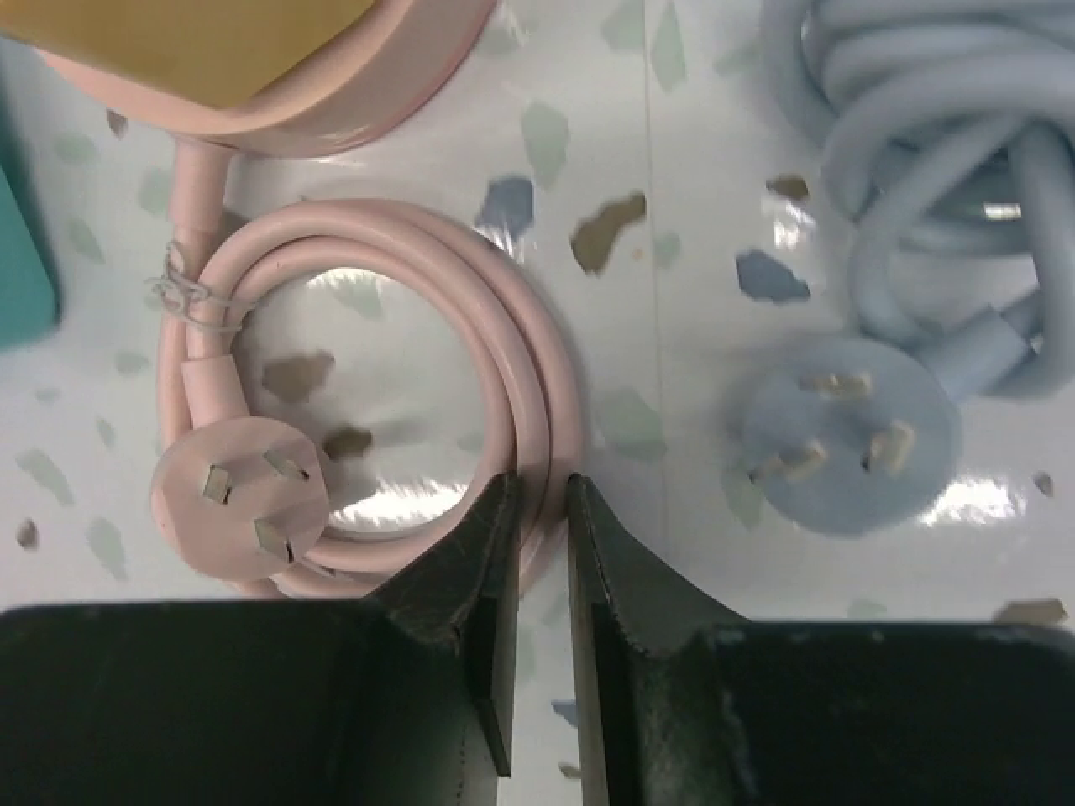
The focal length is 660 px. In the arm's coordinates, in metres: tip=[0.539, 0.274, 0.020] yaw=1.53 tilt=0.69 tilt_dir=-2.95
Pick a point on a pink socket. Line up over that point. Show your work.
Pink socket: pixel (388, 66)
Going straight down, the gripper lands at: (544, 492)
Offset right in the image ≈ -0.023 m
Offset up in the image ≈ 0.084 m
Image right, in the arm's axes = (cos(yaw), sin(yaw)) = (cos(1.53), sin(1.53)) = (0.041, 0.999)
Image up, in the arm's axes = (-sin(yaw), cos(yaw)) = (-0.999, 0.041)
Move = offset right × image right + offset up × image up = -0.023 × (0.041, 0.999) + 0.084 × (-0.999, 0.041) = (-0.085, -0.020) m
New position = tip + move = (0.539, 0.274) + (-0.085, -0.020) = (0.454, 0.254) m
Distance to move = √((-0.085)² + (-0.020)²) = 0.087 m
Lined up already (within 0.02 m)? 0.087 ≥ 0.02, so no
